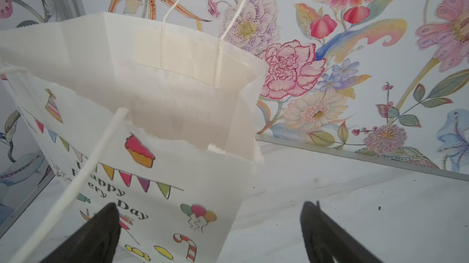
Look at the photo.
<question>Which side would I find the paper bag @ x=179, y=161 on relative to my fingers, left or right?</question>
<answer>left</answer>
<question>how far till the fingertips are even with the paper bag @ x=179, y=161
I need it in centimetres.</question>
<answer>1.6 centimeters</answer>
